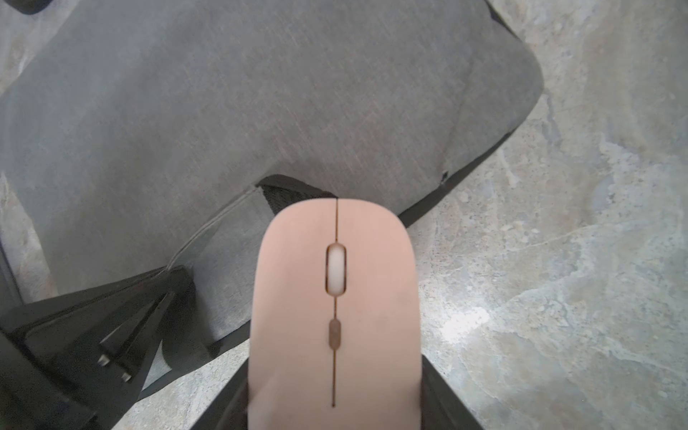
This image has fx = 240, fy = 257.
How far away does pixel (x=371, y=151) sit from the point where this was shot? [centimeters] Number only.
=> 16
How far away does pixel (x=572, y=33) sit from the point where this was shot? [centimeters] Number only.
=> 15
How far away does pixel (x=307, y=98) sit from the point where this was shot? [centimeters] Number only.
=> 16
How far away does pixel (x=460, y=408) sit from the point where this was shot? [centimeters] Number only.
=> 7
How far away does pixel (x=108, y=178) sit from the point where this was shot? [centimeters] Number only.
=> 20
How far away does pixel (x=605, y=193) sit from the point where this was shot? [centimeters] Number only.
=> 15
